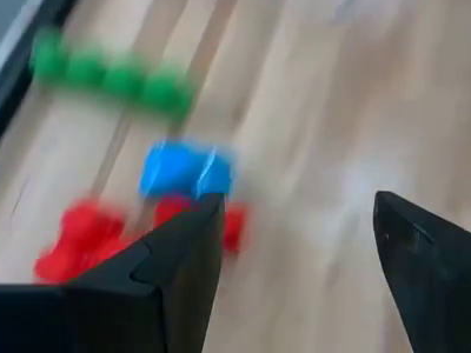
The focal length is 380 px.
1. Tell me how far the end effector's fingertips are from the blue block.
The distance separating the blue block from the fingertips is 14.9cm.
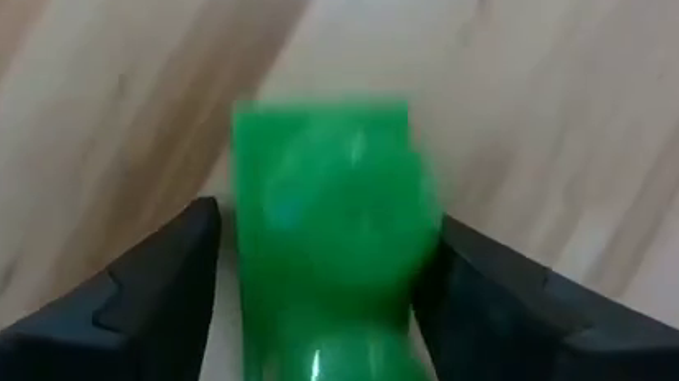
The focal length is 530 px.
2. Tell me how far the end effector's fingertips are from the green block at 326,207.
The distance separating the green block at 326,207 from the fingertips is 3.2cm.
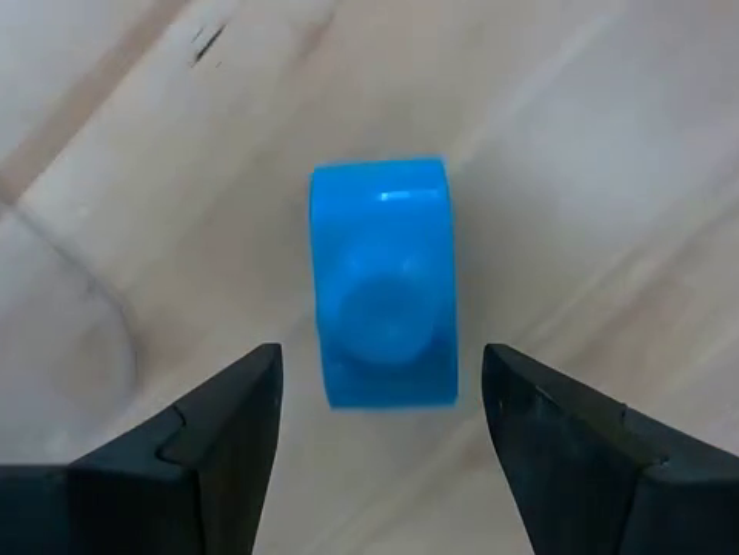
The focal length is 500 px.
3. Tell me how far the end effector's fingertips are from the single blue block.
The distance separating the single blue block from the fingertips is 2.4cm.
